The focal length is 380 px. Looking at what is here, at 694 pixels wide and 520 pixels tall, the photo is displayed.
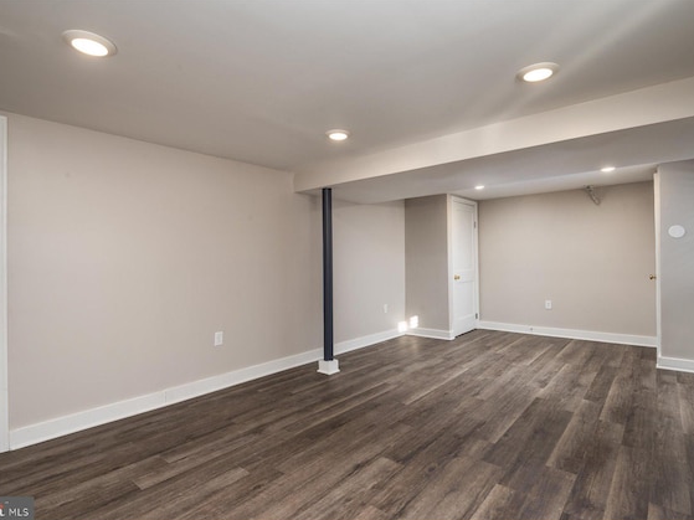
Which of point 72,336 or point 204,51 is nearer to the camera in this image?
point 204,51

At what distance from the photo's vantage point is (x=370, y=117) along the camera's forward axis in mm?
2626

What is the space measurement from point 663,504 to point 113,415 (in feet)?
11.5

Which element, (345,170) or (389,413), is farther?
(345,170)

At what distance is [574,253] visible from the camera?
552cm

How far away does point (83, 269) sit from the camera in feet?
9.14

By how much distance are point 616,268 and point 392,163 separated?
153 inches

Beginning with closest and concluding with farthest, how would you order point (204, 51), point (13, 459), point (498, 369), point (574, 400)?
point (204, 51) < point (13, 459) < point (574, 400) < point (498, 369)

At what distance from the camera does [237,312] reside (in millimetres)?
3741

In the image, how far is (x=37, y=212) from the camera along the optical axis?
8.50 ft

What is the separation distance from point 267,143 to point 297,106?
2.65 ft

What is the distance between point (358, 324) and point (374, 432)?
253 cm

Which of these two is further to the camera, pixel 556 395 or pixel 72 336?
pixel 556 395

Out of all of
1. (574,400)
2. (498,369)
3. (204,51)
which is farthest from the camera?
(498,369)

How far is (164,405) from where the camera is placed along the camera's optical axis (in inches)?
125

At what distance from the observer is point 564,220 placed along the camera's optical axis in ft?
18.4

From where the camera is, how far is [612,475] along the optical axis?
2092 mm

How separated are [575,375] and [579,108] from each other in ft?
8.92

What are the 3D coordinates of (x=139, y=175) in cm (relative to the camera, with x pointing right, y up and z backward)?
(-169, 69, -308)

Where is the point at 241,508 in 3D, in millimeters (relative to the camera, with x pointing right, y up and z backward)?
(-515, -1212, -1847)

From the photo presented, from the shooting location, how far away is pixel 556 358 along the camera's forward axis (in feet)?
14.8

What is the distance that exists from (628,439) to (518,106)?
2298mm

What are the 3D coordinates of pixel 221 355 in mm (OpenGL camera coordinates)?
(-1196, -911, -3606)
